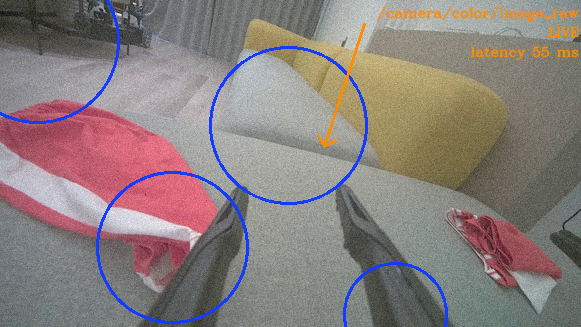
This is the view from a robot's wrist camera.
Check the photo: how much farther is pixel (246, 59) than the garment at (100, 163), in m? roughly 1.54 m
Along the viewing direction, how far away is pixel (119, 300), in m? roughly 0.16 m
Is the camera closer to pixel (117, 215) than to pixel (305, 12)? yep
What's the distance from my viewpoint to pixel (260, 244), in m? roughly 0.23 m
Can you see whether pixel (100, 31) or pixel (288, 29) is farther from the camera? pixel (288, 29)
